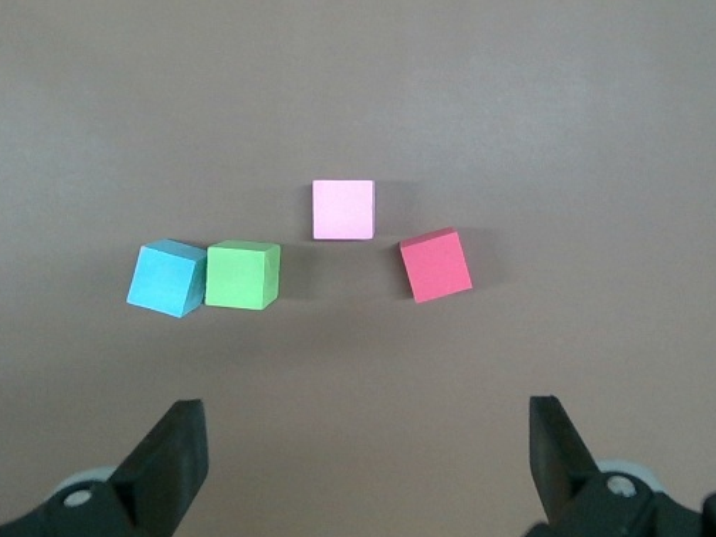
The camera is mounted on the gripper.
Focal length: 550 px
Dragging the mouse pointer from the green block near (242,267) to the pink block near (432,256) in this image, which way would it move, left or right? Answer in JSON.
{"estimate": "right"}
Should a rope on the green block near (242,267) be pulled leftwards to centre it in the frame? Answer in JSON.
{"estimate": "no"}
